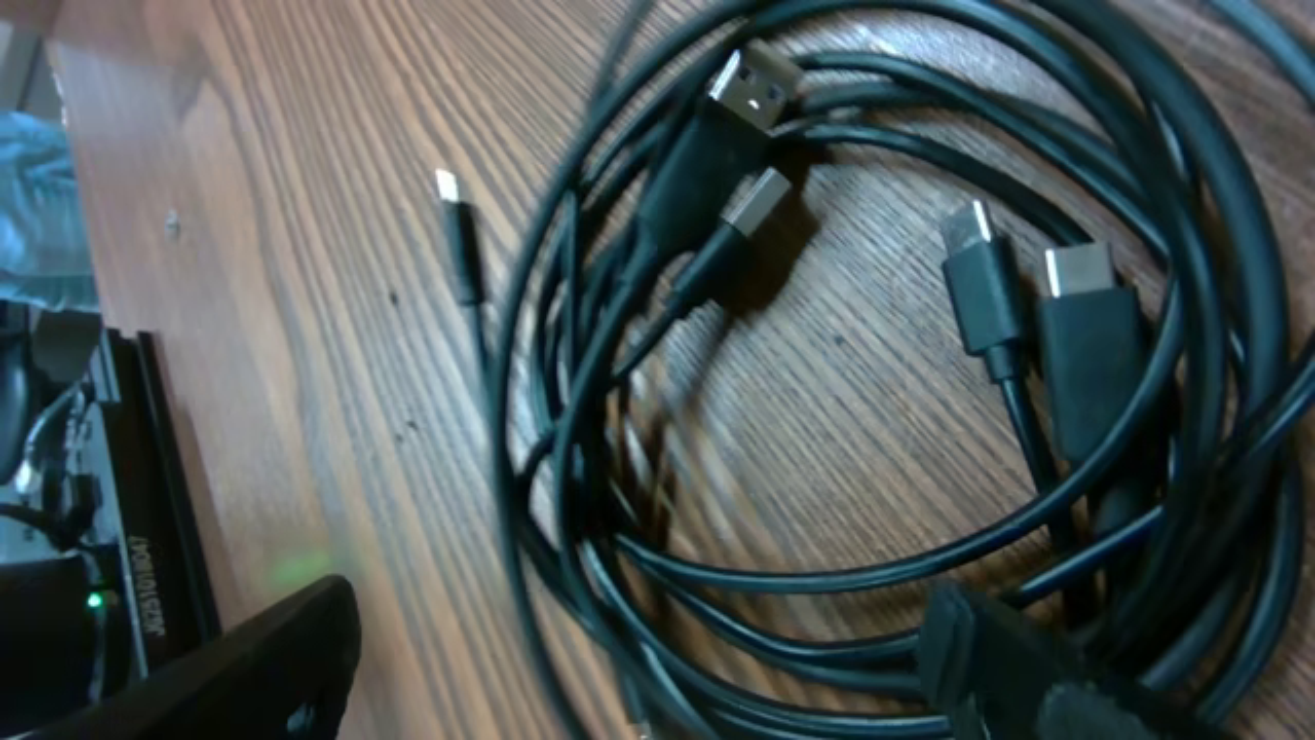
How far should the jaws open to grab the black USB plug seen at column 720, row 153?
Best guess: 1.4cm.

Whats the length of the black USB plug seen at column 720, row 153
Around 4.3cm long.

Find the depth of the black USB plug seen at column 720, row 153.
Maybe 12.2cm.

